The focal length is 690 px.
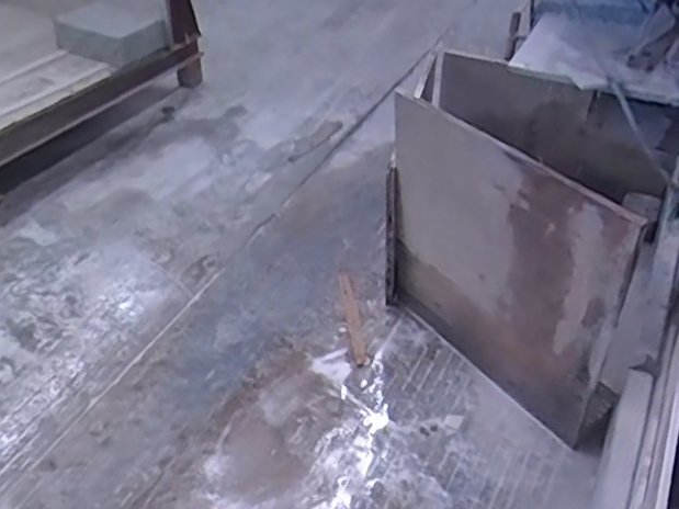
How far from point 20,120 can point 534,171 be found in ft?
4.66

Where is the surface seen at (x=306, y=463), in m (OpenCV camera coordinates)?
(-0.067, 0.425, 1.401)

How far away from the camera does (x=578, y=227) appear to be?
3.600ft

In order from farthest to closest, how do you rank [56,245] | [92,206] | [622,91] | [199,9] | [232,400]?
[199,9] > [92,206] > [56,245] > [232,400] > [622,91]

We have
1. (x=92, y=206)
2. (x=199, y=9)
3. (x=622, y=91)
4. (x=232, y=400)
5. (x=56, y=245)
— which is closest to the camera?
(x=622, y=91)

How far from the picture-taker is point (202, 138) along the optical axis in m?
2.17

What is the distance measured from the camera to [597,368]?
4.042 ft

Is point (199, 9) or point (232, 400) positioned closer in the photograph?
point (232, 400)

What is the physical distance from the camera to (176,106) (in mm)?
2282

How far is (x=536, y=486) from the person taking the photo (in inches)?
53.14

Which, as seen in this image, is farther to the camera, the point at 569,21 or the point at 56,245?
the point at 56,245

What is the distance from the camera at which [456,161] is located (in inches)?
47.37

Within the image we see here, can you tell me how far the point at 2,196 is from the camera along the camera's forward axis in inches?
76.27

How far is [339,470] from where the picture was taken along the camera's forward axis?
1.38 m

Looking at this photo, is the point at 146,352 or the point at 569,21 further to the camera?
the point at 146,352

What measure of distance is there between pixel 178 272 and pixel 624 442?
1127 millimetres

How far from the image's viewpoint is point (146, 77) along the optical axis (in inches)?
86.15

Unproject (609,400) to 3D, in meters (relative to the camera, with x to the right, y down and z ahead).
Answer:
(0.547, 0.297, 1.396)

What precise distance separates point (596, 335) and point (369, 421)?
1.749 ft

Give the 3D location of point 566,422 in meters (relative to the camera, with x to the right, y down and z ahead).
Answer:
(0.456, 0.338, 1.382)

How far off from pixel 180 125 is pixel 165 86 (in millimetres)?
209

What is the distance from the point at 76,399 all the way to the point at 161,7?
4.010 feet

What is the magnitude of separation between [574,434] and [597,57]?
737 mm
